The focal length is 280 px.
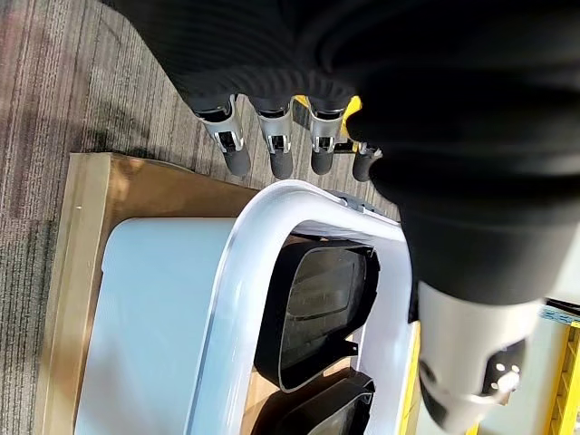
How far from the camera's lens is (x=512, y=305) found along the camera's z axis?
0.208 ft

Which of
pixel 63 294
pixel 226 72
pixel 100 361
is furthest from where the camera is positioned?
pixel 63 294

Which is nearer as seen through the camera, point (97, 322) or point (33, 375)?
point (97, 322)

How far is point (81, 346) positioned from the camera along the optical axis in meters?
0.322

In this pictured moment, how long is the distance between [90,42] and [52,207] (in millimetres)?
254

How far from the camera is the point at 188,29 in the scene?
0.219ft

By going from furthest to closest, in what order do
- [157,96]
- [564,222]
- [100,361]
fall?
[157,96], [100,361], [564,222]

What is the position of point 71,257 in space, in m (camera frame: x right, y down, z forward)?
(-0.292, 0.031, 0.370)

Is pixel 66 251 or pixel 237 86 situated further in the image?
pixel 66 251

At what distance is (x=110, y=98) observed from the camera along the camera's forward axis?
45.2 cm

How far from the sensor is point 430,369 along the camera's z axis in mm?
86

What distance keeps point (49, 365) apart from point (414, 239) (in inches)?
19.84

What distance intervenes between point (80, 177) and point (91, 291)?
0.538 ft

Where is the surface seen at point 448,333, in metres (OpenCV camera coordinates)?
(0.040, 0.026, 0.075)

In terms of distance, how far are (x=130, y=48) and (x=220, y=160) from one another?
0.768ft

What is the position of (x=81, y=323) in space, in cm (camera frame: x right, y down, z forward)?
(-24.9, 10.4, 32.9)

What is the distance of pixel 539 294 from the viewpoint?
0.062m

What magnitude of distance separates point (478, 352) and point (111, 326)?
0.330 metres

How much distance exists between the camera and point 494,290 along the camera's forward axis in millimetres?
62

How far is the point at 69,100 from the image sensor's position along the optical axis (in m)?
0.416

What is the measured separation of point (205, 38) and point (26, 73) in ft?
1.622

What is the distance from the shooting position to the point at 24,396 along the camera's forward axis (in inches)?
16.02

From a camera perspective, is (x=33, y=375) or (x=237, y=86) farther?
(x=33, y=375)
